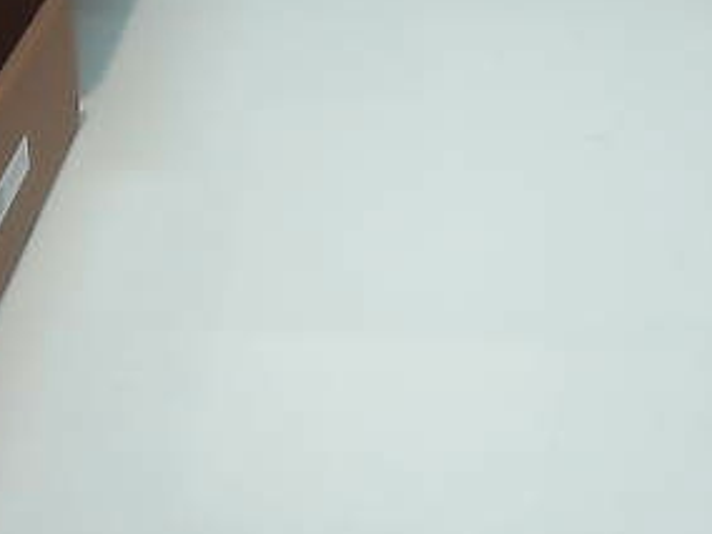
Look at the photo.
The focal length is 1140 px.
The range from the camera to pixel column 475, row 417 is 33 cm.
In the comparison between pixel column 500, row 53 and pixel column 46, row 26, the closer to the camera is pixel column 46, row 26.
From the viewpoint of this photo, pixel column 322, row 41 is 54 cm away.
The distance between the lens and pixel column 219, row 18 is 56 cm.
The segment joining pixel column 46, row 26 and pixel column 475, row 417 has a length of 21 cm.
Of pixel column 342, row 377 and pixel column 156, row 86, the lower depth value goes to pixel column 342, row 377.
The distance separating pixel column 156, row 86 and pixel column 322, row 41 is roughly 9 cm.
